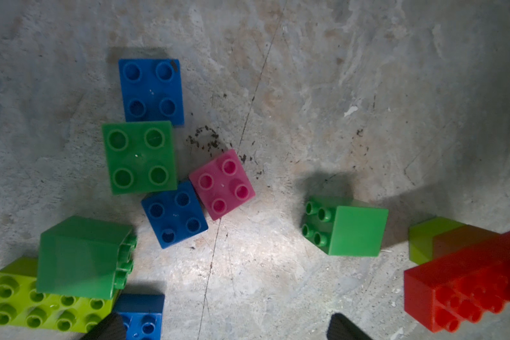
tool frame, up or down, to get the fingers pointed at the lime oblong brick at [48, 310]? down
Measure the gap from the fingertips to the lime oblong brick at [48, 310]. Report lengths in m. 0.115 m
